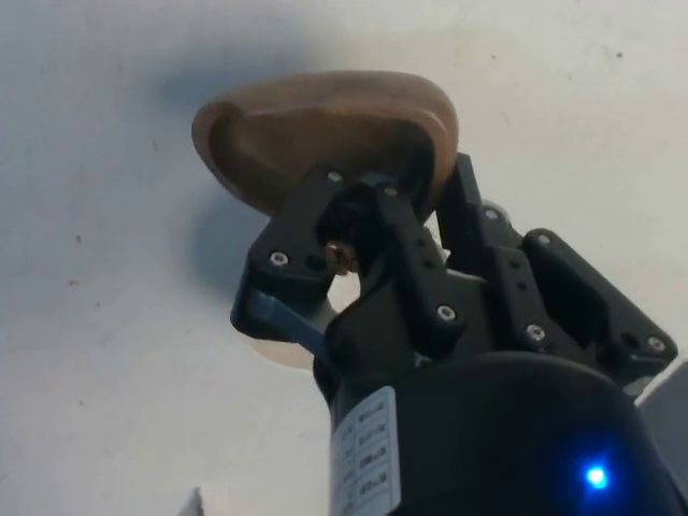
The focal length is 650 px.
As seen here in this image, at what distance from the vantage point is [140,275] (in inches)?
14.60

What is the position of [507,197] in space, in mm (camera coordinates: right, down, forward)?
(99, -44, 400)

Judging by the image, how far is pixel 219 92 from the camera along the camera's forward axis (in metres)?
0.30

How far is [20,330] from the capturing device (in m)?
0.38

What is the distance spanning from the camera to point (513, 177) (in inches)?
15.29

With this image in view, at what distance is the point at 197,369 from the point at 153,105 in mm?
205

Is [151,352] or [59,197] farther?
[151,352]

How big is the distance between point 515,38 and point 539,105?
0.05m

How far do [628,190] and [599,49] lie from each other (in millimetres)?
117

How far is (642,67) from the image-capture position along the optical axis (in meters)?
0.35

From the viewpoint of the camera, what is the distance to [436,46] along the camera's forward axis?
313 millimetres

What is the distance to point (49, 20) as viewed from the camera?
0.26 meters

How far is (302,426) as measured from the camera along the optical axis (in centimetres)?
53.4

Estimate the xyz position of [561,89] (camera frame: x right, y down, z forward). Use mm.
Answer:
(115, -96, 350)

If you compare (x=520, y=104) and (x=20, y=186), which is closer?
(x=20, y=186)

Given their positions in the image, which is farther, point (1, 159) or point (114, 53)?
point (1, 159)

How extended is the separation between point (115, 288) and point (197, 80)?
0.14 meters
